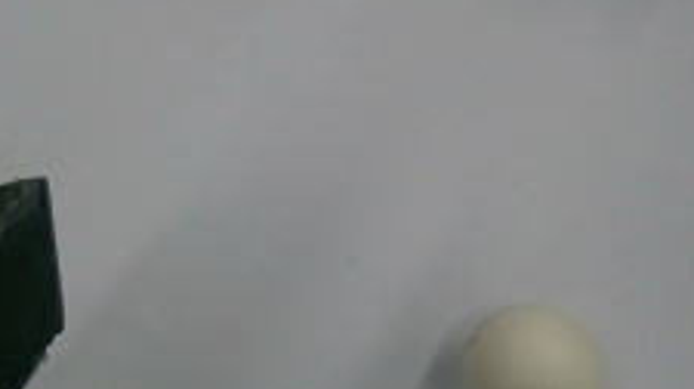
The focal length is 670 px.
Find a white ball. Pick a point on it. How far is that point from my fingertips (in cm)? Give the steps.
Where the fingertips would meet: at (384, 202), depth: about 11.4 cm
White ball: at (532, 378), depth: about 18.5 cm
Forward = object depth - fingertip depth = 18.5 - 11.4 = 7.1 cm
Right of the fingertips: about 4.7 cm
Down from the fingertips: about 5.3 cm
Distance = sqrt(forward^2 + right^2 + down^2) = sqrt(7.1^2 + 4.7^2 + 5.3^2) = 10.0 cm
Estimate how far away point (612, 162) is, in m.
0.272
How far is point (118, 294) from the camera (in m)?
0.246
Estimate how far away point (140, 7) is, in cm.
34.1
